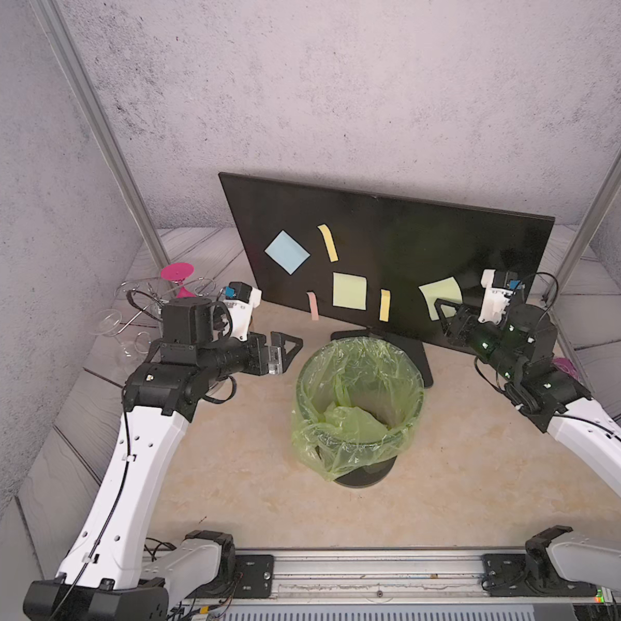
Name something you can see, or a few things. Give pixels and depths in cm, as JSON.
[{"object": "small pink strip note", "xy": [314, 308], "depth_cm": 93.1}, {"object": "small yellow strip note", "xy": [385, 294], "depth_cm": 82.2}, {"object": "green square sticky note", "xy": [349, 291], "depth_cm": 82.9}, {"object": "yellow strip sticky note", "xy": [332, 253], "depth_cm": 77.2}, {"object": "black mesh trash bin", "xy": [357, 399], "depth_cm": 88.4}, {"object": "pink wine glass", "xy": [179, 271], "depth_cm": 91.1}]
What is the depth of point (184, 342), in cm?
51.5
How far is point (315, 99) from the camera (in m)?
0.839
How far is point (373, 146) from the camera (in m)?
0.917
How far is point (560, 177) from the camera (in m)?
0.972
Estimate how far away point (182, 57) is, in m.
0.779
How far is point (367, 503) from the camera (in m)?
0.838
